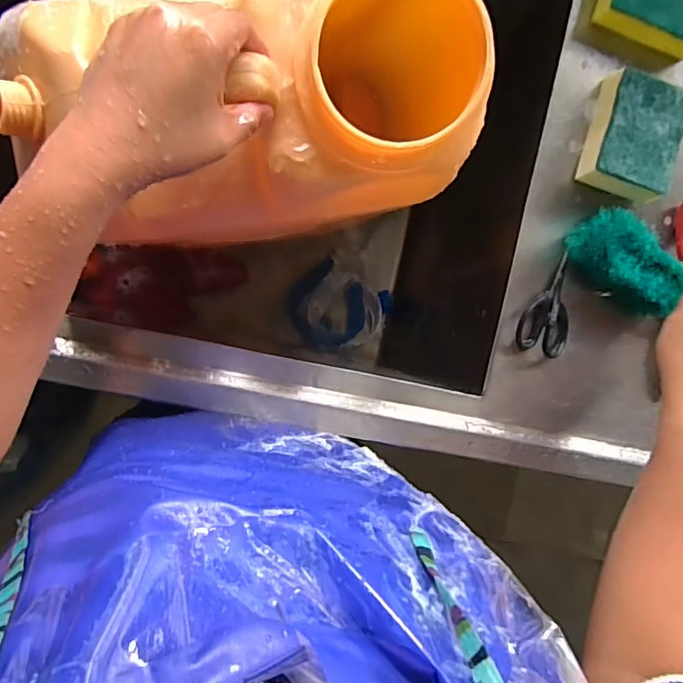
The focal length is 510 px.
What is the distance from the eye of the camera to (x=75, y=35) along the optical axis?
0.282 m

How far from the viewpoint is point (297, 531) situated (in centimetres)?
21.3

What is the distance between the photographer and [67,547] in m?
0.202

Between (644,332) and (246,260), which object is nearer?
(644,332)

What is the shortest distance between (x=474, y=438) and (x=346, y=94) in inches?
15.56

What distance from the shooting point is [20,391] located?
0.932 ft

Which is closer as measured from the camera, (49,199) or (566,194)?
(49,199)

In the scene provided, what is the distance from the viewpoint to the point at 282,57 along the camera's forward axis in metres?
0.318

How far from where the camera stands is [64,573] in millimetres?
190

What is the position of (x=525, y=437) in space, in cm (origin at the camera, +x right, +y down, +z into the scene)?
(17.2, 9.1, 51.2)

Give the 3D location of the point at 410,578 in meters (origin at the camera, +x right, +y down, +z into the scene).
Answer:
(0.027, 0.099, 0.219)

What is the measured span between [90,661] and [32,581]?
0.052 m

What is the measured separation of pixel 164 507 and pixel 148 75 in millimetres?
206

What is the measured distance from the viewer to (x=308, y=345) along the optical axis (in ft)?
2.631

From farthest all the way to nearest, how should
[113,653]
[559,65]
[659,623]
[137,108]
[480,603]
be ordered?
[559,65] > [659,623] > [137,108] > [480,603] > [113,653]

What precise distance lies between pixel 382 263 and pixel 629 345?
15.74 inches

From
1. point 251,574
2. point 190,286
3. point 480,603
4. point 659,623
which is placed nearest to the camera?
point 251,574

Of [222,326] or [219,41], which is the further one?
[222,326]

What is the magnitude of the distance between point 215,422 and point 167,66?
0.843 ft

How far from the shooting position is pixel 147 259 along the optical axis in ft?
2.410

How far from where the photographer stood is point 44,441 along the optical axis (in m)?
0.696

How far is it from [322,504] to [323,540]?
0.037 meters

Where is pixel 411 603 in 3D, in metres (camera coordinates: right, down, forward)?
(0.025, 0.099, 0.199)
